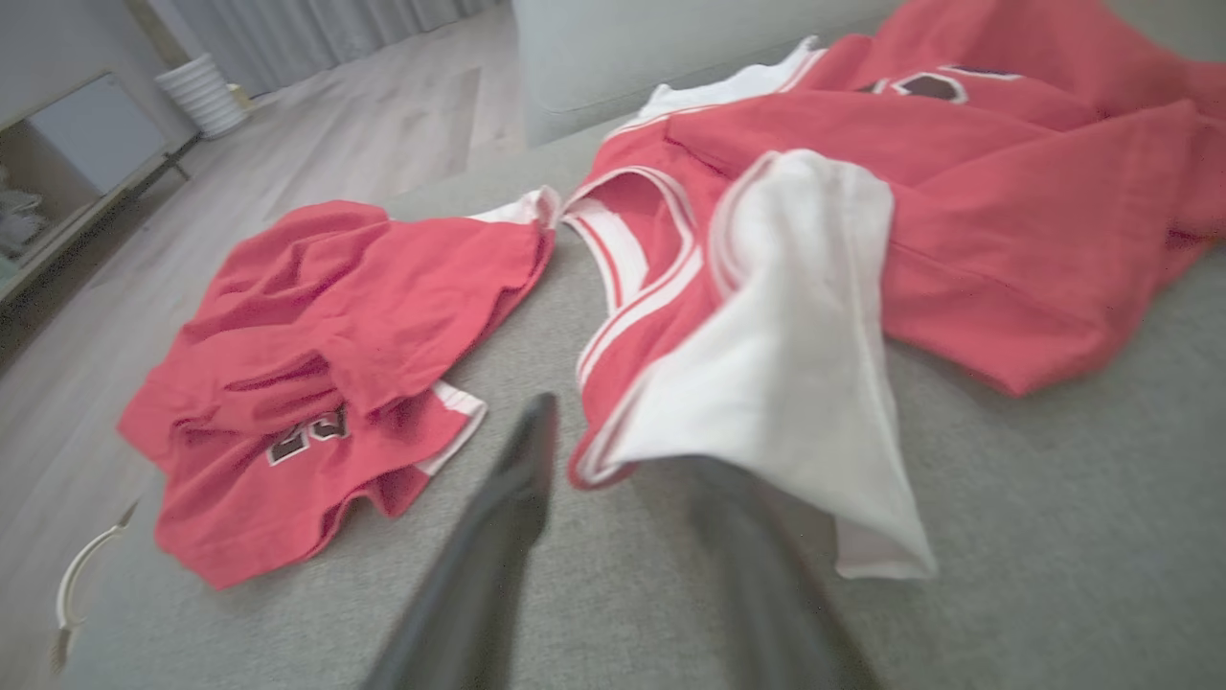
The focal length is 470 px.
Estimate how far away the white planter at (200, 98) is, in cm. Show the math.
Real size: about 26.7 cm
Endpoints: (183, 110), (225, 83)
Size in the image = sqrt((225 - 183)^2 + (110 - 83)^2) = 50 px
Distance from the camera = focal length * real size / size in the image = 470 * 26.7 / 50 = 251.0 cm
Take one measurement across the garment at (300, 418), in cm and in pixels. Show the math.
Real size: about 19.5 cm
Endpoints: (196, 572), (434, 220)
Size in the image = sqrt((434 - 196)^2 + (572 - 220)^2) = 425 px
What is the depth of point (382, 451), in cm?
17.6
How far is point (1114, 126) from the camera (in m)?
0.15
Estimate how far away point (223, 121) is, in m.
2.53
